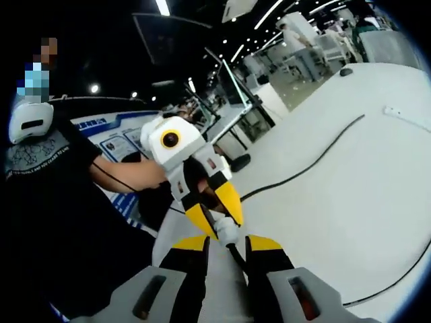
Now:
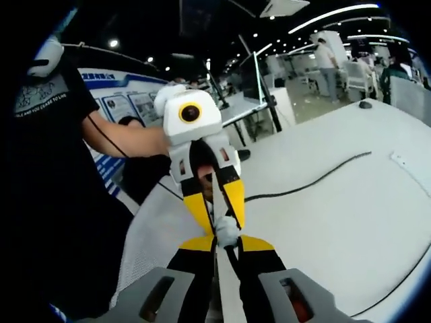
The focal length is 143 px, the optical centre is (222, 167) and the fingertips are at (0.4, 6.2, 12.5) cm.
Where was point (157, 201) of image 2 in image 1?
[171, 224]
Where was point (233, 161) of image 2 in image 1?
[220, 166]
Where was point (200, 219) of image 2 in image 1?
[203, 226]
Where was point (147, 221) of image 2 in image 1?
[166, 243]
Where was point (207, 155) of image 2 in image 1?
[198, 169]
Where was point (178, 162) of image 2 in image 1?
[176, 183]
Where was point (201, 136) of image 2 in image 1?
[189, 155]
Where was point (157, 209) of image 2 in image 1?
[173, 231]
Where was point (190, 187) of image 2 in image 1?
[190, 202]
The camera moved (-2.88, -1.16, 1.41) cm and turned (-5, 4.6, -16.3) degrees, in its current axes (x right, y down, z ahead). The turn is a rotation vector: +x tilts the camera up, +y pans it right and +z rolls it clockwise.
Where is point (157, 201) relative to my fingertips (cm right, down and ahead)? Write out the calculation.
Match in image 1: (171, 224)
Lens distortion: small
Without the rotation = (171, 224) rotated by (5, -4.6, 16.3) degrees = (147, 194)
Shift in x = 147 - 157 = -10 px
Pixels from centre = 147 - 222 = -75 px
Depth = (focal length * move right - pixels from centre * move ahead) / shift = (143 * (-2.88) - (-75) * 1.41) / (-10) = (-411.84 - (-105.75)) / (-10) = -306.09 / (-10) = 30.6 cm
Right of the camera: about -15.3 cm
Down from the camera: about 8.1 cm
Offset = (right, down, depth) - fingertips = (-15.3, 8.1, 30.6) - (0.4, 6.2, 12.5) = (-15.7, 1.9, 18.1) cm
Between the fingers? no
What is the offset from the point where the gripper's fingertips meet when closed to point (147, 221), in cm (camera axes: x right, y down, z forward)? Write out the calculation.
Match in image 1: (166, 243)
Lens distortion: too large to triangulate
Estimated depth: about 25.9 cm
Right of the camera: about -15.8 cm
Down from the camera: about 11.7 cm
Offset = (right, down, depth) - fingertips = (-15.8, 11.7, 25.9) - (0.4, 6.2, 12.5) = (-16.2, 5.5, 13.4) cm
Between the fingers? no
